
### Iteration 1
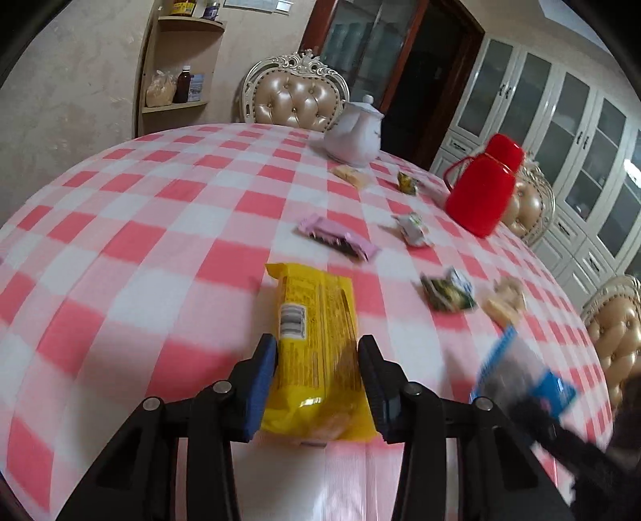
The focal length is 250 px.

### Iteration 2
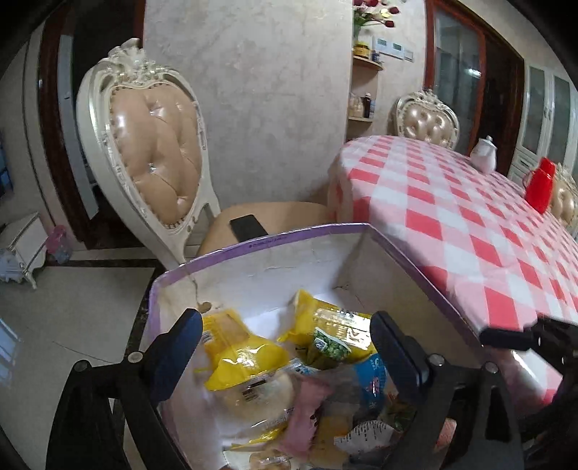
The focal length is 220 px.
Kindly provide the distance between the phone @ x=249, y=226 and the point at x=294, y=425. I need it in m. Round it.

approx 0.53 meters

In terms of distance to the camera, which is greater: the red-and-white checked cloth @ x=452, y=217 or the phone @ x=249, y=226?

It's the phone.

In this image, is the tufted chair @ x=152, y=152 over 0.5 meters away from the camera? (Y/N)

N

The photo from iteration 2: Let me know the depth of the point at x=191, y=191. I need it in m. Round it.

Its depth is about 0.56 meters.

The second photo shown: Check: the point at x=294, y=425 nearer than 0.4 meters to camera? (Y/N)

Y

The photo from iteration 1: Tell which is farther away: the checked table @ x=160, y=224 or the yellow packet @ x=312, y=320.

The farther one is the checked table.

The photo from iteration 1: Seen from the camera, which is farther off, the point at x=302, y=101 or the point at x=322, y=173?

The point at x=302, y=101 is farther.

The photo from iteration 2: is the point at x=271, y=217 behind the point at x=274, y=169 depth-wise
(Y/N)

N

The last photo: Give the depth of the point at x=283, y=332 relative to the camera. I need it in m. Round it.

0.26 meters or so.

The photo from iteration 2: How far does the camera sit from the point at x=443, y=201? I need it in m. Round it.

The camera is 0.32 meters from the point at x=443, y=201.

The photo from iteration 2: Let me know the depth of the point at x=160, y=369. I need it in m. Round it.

Roughly 0.06 meters from the viewpoint.

